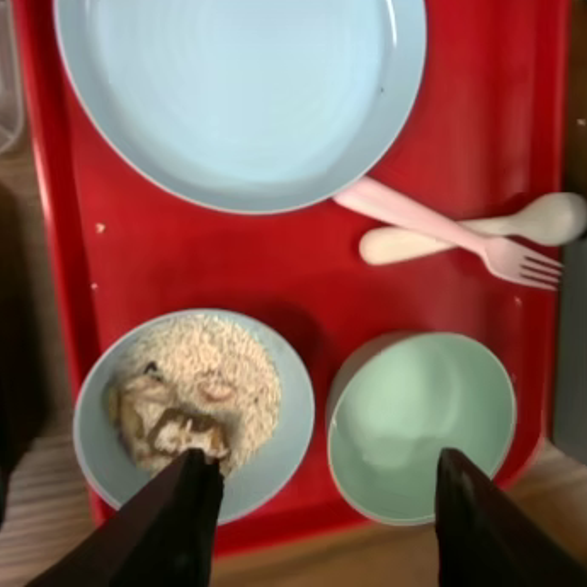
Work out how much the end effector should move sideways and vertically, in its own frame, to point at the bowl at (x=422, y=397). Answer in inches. Right by 2.5 in / down by 6.1 in.
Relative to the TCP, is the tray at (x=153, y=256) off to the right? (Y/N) N.
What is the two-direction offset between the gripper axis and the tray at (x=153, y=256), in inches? Left by 3.7 in / down by 1.9 in.
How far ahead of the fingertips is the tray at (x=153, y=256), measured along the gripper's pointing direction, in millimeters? Around 206 mm.
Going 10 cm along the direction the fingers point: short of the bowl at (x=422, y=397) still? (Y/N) Y.
